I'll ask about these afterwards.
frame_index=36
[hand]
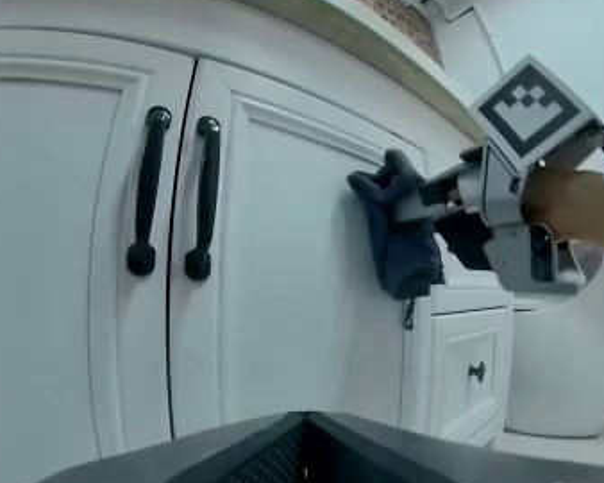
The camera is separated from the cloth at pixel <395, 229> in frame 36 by 26.3 cm.
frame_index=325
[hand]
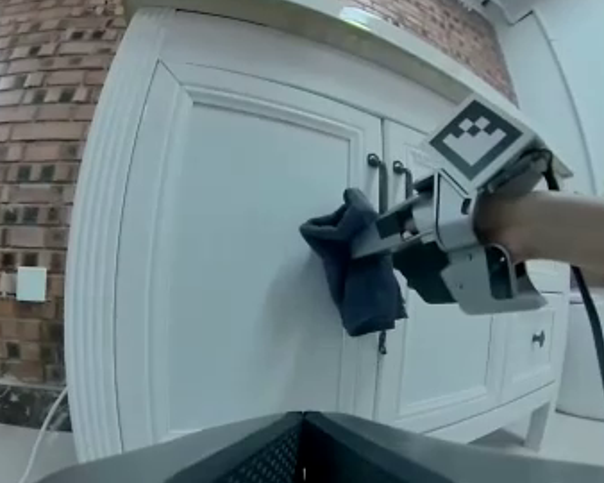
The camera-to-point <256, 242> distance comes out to 27.3 cm.
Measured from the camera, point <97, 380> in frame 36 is 13.1 cm away.
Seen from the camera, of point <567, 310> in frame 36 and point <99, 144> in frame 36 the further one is point <567, 310> in frame 36.
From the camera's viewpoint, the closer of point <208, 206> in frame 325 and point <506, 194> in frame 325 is point <506, 194> in frame 325.
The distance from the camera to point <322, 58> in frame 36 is 28.0 cm.
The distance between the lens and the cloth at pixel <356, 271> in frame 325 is 26.0 cm.
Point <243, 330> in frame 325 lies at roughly 25.2 cm from the camera.
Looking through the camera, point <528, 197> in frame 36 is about 15.8 cm away.
